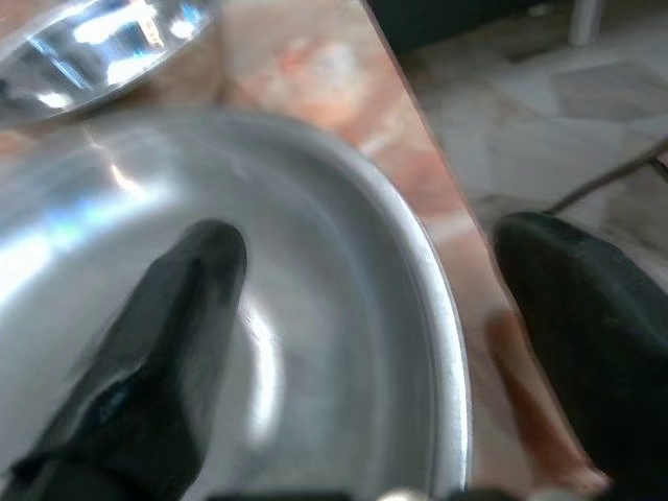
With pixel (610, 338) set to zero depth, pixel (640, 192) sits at 87 centimetres.
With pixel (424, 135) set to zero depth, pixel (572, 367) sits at -8 centimetres.
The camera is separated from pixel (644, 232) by 88 centimetres.
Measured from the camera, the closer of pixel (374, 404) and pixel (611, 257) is pixel (611, 257).
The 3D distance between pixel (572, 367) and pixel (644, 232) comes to 102 centimetres.
